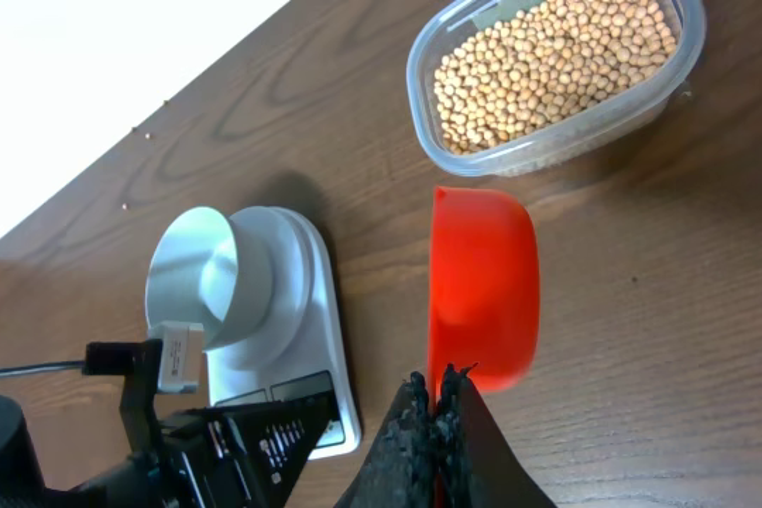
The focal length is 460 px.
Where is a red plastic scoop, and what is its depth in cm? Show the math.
Position in the image: (486, 282)
Opposite edges: (431, 292), (539, 295)
Apparent span = sqrt((539 - 431)^2 + (295 - 292)^2) = 108 px
Physical span: about 2.8 cm
Depth = focal length * physical span / apparent span = 460 * 2.8 / 108 = 11.9 cm
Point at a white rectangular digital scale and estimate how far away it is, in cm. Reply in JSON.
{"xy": [308, 325], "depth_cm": 36.5}
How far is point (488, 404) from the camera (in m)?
0.303
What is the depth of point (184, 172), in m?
0.544
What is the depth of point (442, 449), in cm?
7.1
